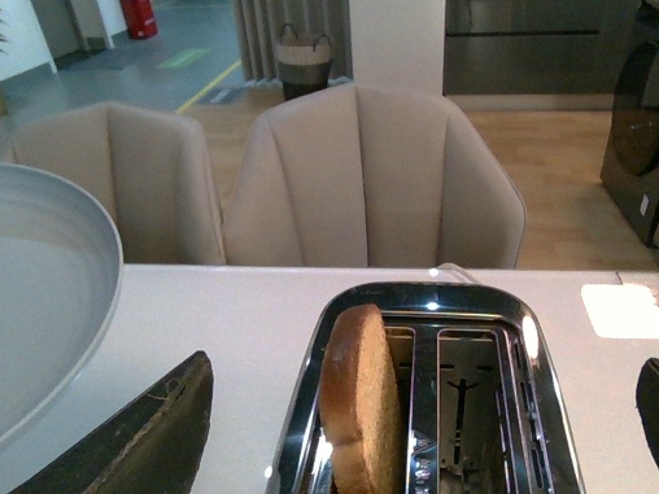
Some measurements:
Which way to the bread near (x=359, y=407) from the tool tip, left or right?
left

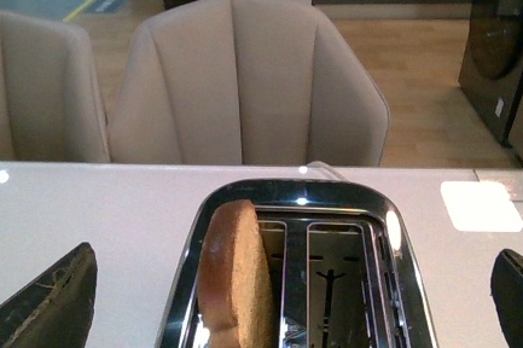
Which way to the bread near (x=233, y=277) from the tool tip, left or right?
left

